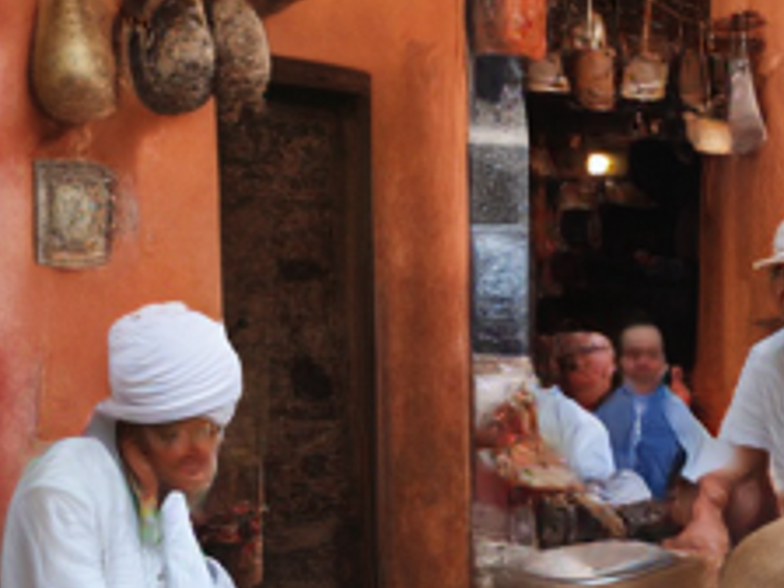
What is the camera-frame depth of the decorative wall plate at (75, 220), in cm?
427.0
